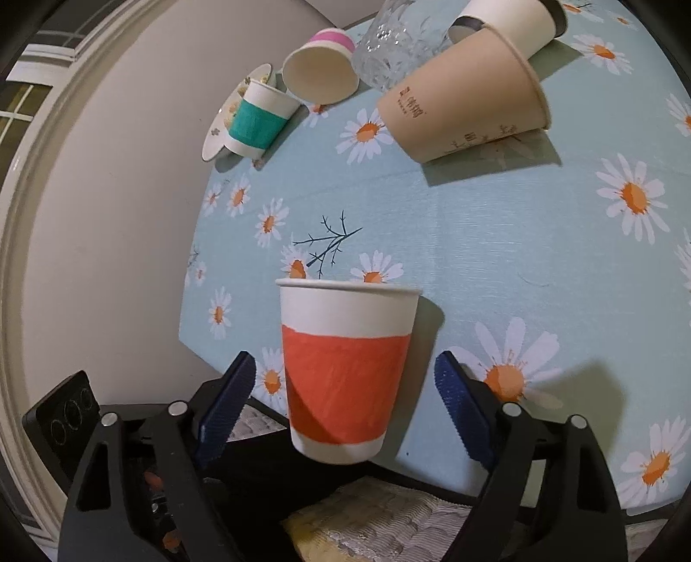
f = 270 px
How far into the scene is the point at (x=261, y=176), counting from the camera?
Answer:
0.296 m
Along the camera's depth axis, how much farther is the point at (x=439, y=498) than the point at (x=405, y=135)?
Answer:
0.212 m
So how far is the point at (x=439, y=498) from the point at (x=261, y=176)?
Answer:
0.580 m
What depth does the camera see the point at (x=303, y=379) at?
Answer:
0.114 m
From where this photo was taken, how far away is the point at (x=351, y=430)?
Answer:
0.111 m
